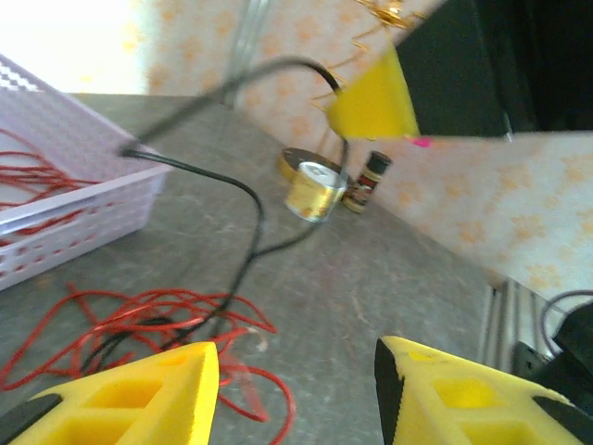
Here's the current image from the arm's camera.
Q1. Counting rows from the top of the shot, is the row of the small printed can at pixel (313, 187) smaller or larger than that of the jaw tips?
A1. smaller

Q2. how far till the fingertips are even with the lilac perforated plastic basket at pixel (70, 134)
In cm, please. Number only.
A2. 32.4

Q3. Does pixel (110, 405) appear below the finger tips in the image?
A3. yes

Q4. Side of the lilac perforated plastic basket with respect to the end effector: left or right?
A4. left

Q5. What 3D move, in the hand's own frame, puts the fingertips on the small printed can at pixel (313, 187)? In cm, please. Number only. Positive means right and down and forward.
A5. (+2.3, +11.0, +42.5)

